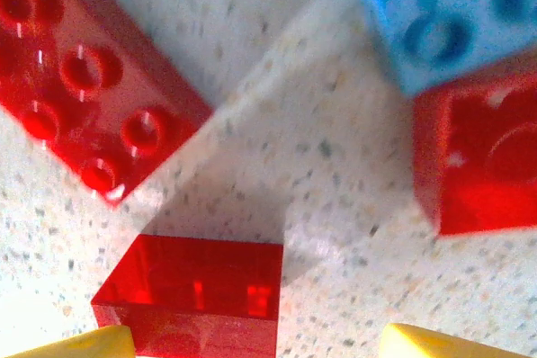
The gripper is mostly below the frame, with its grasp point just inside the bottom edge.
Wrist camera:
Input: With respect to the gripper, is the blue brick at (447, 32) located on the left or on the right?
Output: My answer: right.
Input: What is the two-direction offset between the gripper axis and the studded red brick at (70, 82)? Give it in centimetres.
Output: Go 3.8 cm left and 6.4 cm up.
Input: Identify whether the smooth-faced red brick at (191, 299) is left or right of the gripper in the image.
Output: Should be left.
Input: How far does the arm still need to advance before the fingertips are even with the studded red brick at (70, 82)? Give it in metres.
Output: 0.007 m along the approach axis.
